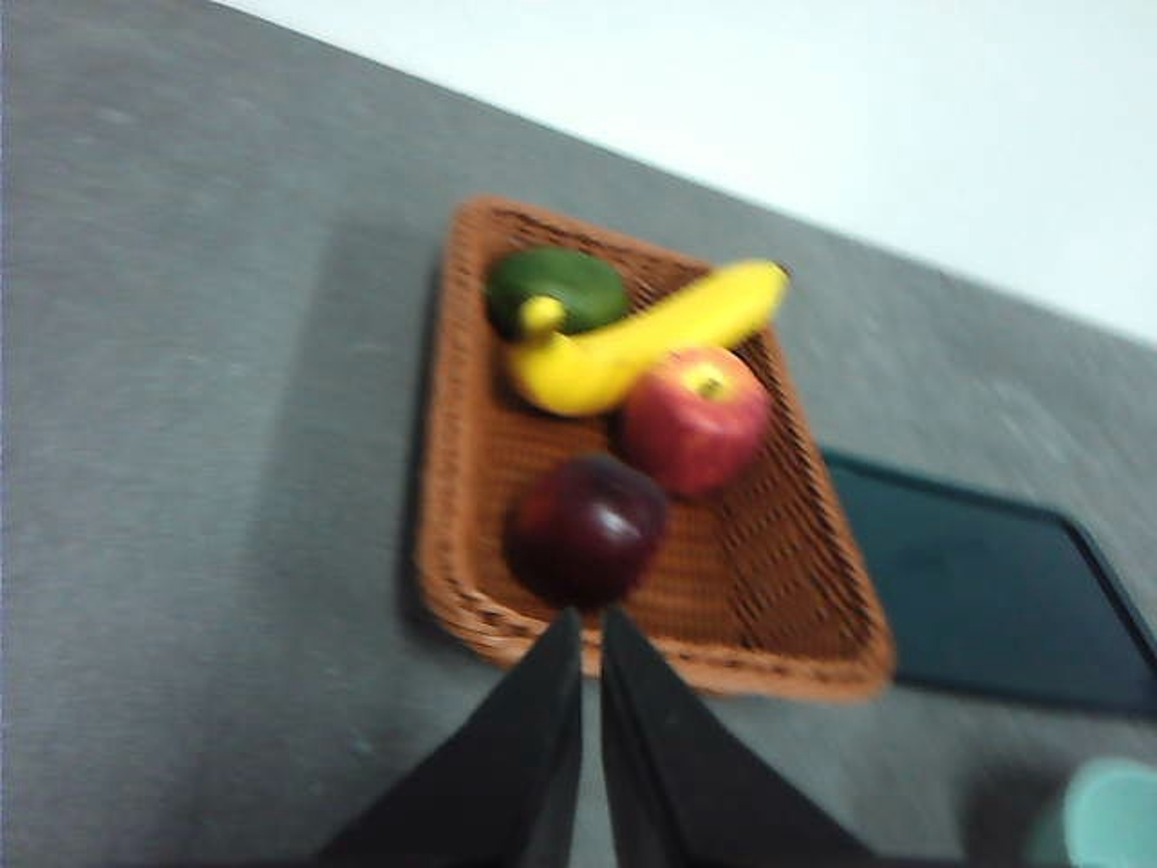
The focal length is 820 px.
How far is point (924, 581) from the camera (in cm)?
47.4
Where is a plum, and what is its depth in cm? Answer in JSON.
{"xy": [586, 528], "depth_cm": 31.8}
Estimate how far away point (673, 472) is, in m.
0.39
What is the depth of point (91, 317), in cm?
37.0
